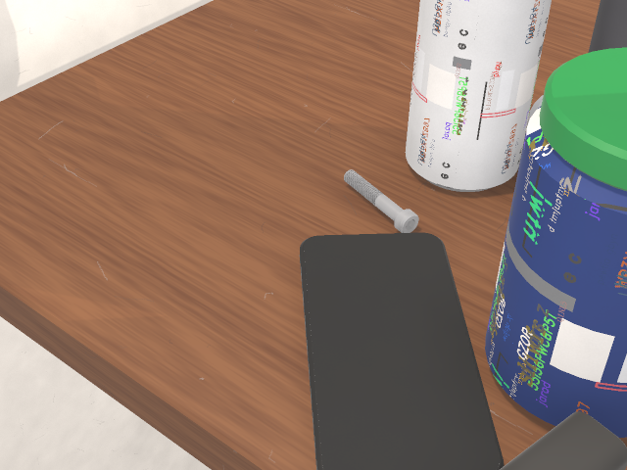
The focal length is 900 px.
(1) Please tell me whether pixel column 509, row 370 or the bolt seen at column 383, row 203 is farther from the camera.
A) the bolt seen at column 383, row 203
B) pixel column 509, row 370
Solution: A
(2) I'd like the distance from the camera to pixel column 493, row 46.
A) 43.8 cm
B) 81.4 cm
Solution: A
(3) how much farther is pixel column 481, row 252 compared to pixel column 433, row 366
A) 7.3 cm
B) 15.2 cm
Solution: A
